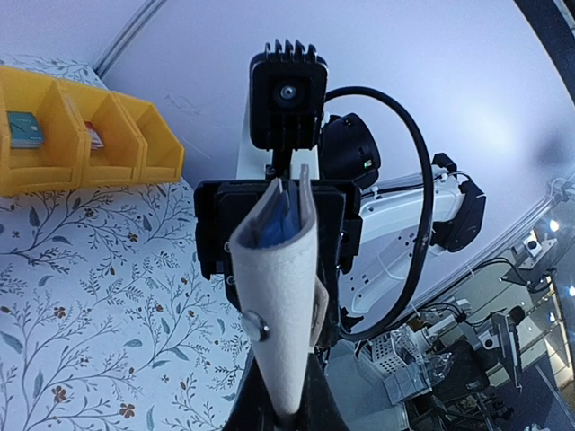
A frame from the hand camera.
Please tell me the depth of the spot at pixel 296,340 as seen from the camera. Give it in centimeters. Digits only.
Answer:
6
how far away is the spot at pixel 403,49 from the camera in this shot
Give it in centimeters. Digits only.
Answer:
58
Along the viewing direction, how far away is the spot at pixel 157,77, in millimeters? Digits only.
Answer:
657
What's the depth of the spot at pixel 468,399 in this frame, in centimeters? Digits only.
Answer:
253
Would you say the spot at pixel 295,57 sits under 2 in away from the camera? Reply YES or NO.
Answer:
NO
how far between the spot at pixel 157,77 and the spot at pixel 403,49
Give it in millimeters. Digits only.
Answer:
580
